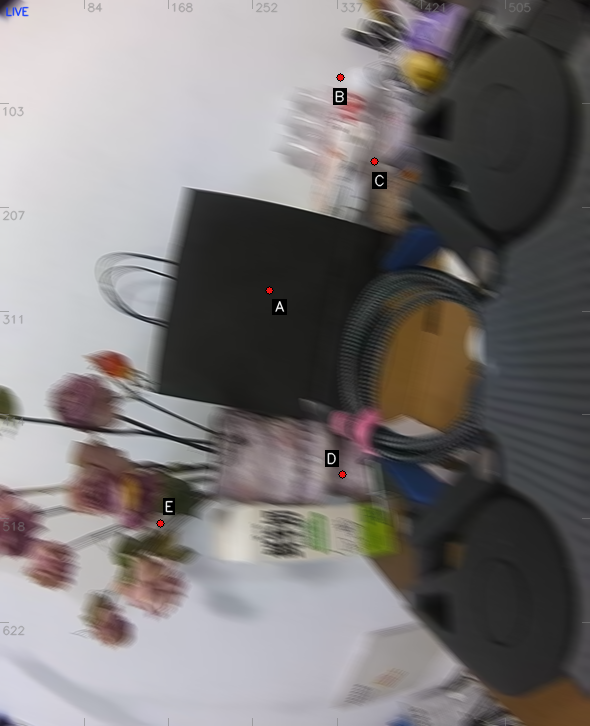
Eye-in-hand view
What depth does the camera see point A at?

0.387 metres

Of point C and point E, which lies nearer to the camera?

point E

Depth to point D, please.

0.429 metres

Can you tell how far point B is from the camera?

0.486 metres

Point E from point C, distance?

0.624 metres

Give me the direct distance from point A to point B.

0.504 metres

